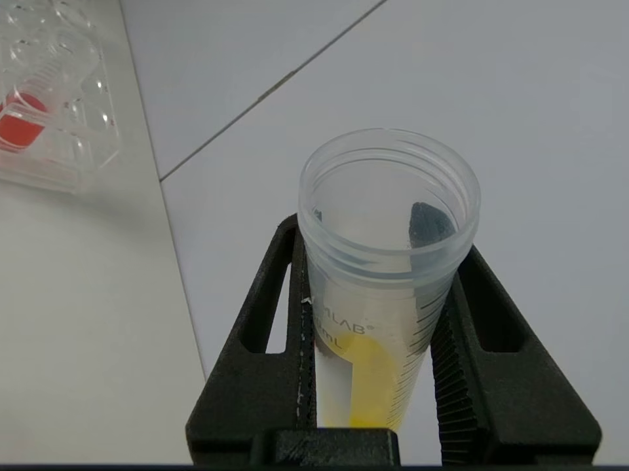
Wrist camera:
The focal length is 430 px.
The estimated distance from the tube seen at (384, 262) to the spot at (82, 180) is 39.0 cm.
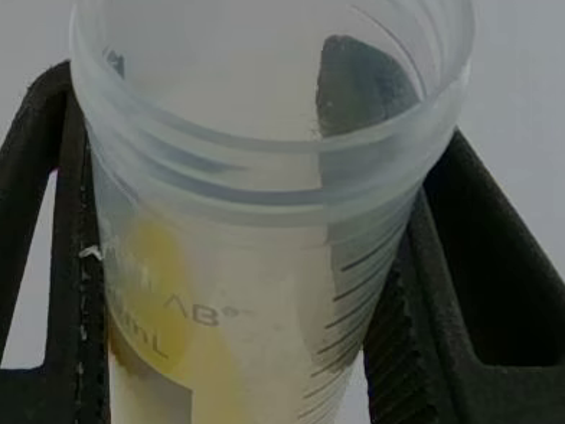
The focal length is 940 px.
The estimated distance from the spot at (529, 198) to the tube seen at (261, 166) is 27.5 cm.
